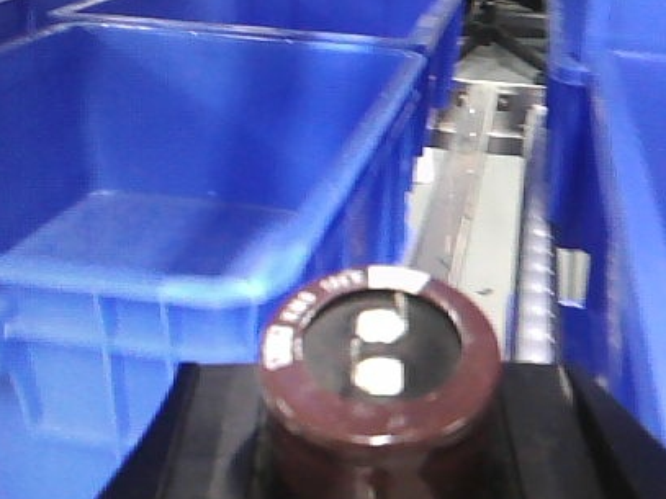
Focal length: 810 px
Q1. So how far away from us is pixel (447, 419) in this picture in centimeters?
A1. about 9.8 cm

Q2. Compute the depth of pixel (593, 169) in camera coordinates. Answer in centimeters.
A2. about 61.7 cm

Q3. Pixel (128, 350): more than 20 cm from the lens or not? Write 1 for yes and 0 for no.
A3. 1

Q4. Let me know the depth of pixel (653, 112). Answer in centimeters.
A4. about 60.5 cm

